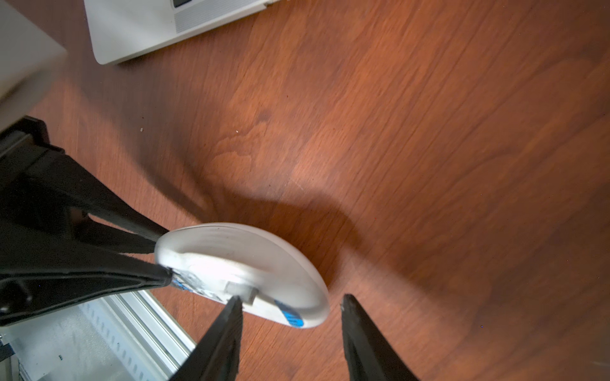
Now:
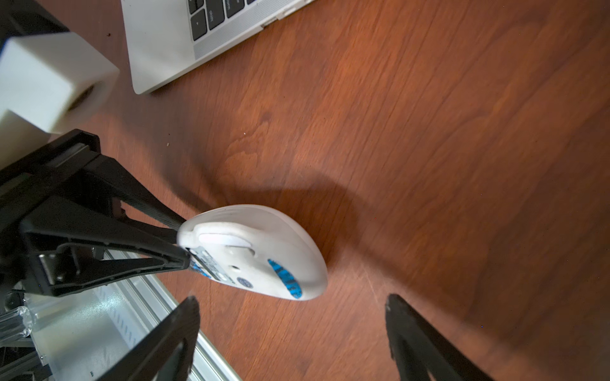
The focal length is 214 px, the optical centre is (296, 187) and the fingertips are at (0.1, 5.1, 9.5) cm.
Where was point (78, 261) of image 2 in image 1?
[28, 287]
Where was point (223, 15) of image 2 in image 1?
out of view
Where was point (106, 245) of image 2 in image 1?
[64, 275]
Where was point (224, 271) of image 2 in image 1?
[212, 291]
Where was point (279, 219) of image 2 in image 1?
[281, 249]
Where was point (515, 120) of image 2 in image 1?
[544, 164]
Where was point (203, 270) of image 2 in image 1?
[185, 285]
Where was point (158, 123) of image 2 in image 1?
[128, 101]
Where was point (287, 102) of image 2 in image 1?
[290, 102]
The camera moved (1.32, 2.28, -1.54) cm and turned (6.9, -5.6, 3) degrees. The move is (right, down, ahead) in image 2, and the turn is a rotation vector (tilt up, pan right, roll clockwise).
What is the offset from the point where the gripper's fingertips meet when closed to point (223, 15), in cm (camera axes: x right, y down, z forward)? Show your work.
Match in image 1: out of view, so can't triangulate
Depth by eye ≈ 15.4 cm
Right of the camera ≈ -5.2 cm
Down from the camera ≈ -11.6 cm
From the fingertips = (right, down, depth) − fingertips = (-5.2, -11.6, 15.4) − (0.1, 5.1, 9.5) = (-5.3, -16.7, 5.9) cm
Would closing now pinch that exact spot? no
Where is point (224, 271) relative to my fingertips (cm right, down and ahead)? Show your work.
Match in image 1: (212, 291)
Lens distortion: small
With the camera's turn undone = (212, 291) rotated by (-6.9, 5.6, -3) degrees = (237, 325)
Parallax in y = 325 − 271 = 54 px
Pixels from centre = 325 − 187 = 138 px
Depth = (focal length × move down − pixels from centre × move ahead) / parallax = (214 × 2.28 − 138 × (-1.54)) / 54 = (487.92 − (-212.52)) / 54 = 700.44 / 54 = 13.0 cm
Right of the camera ≈ -4.4 cm
Down from the camera ≈ 4.8 cm
From the fingertips = (right, down, depth) − fingertips = (-4.4, 4.8, 13.0) − (0.1, 5.1, 9.5) = (-4.5, -0.3, 3.5) cm
Would closing now pinch that exact spot? no
